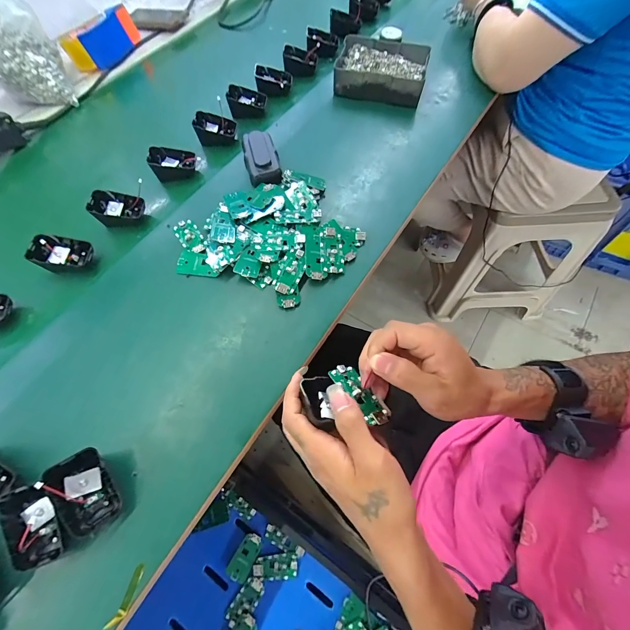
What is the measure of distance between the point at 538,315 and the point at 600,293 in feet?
0.88

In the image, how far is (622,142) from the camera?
0.60 m

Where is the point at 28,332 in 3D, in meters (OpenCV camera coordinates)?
(-0.374, 0.023, 0.405)

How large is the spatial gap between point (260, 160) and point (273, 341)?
28.5 centimetres

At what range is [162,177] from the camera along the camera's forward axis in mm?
501

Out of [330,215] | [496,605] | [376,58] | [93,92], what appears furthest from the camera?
[93,92]

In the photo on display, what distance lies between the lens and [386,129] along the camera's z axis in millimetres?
543

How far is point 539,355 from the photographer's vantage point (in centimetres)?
106.4

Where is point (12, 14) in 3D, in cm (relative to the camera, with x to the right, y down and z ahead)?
(-50.5, -50.1, 51.8)

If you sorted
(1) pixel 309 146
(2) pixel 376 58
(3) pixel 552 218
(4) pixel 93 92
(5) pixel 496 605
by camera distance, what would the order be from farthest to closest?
(3) pixel 552 218
(4) pixel 93 92
(2) pixel 376 58
(1) pixel 309 146
(5) pixel 496 605

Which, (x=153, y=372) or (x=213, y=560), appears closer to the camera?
(x=153, y=372)

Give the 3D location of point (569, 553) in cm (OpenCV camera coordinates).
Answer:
(23.3, 21.9, 28.5)

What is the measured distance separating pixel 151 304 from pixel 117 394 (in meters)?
0.12

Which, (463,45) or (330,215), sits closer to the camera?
(330,215)

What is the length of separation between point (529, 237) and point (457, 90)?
0.43 m

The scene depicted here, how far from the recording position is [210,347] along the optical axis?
0.38 meters

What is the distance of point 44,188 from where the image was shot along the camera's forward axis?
2.129 ft

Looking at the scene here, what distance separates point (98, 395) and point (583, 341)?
138.8 centimetres

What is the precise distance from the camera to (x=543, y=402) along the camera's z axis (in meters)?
0.29

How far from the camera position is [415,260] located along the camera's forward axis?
1.32m

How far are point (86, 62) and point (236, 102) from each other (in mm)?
400

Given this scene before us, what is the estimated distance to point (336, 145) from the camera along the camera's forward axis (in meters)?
0.52

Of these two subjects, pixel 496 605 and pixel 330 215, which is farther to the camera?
pixel 330 215
